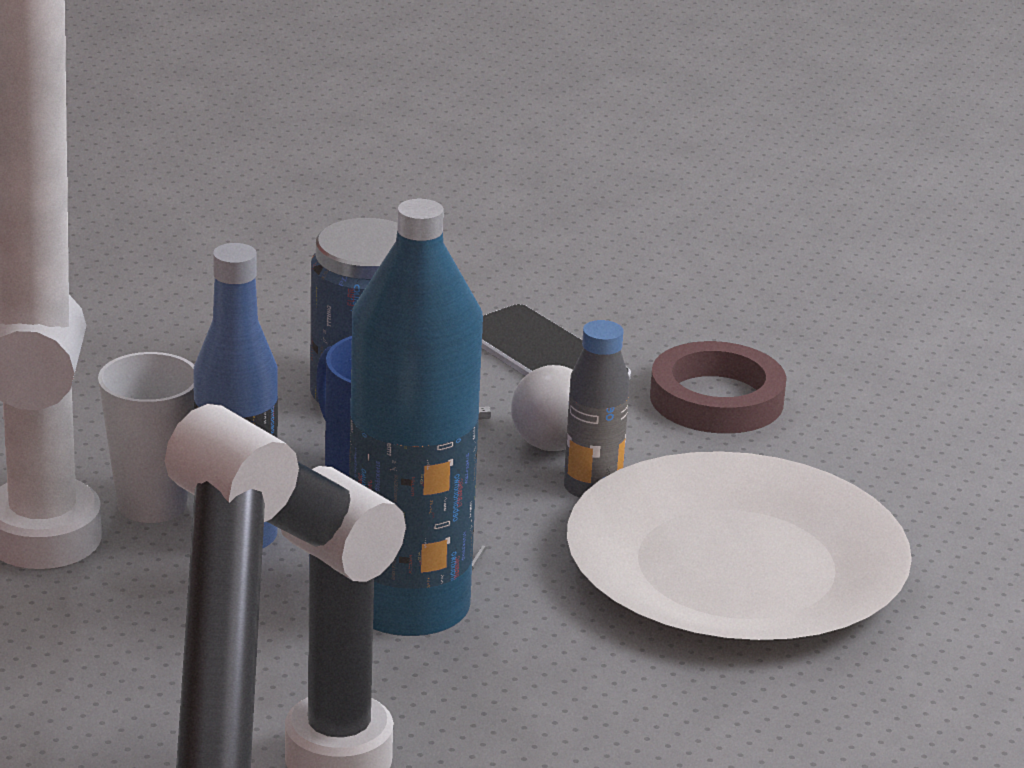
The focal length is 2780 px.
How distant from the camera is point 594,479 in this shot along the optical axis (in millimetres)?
2101

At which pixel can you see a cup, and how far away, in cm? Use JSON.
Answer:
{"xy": [145, 430], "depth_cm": 200.6}

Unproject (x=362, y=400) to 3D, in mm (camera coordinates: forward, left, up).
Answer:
(1869, 101, -11)

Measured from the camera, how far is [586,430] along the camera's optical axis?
2.08 meters

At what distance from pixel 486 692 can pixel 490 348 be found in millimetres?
472

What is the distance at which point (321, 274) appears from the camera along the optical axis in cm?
215.1

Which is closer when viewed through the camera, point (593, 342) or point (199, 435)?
point (199, 435)

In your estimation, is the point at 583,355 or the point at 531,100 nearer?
the point at 583,355

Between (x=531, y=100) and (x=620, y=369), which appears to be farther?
(x=531, y=100)

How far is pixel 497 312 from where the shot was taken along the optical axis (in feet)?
7.70

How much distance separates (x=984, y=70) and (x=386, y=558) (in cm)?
135.3

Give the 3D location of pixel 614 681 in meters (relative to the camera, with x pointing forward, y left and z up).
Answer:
(1.907, -0.070, -0.204)

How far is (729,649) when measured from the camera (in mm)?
1946

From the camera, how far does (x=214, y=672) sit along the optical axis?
5.079 feet

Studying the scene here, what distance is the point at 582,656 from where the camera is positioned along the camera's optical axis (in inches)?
76.02

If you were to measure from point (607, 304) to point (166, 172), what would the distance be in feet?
1.52

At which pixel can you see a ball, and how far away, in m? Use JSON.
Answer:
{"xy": [543, 407], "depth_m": 2.129}

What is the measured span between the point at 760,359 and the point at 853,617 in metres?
0.37

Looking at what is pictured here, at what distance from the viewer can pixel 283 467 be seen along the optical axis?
5.310 feet
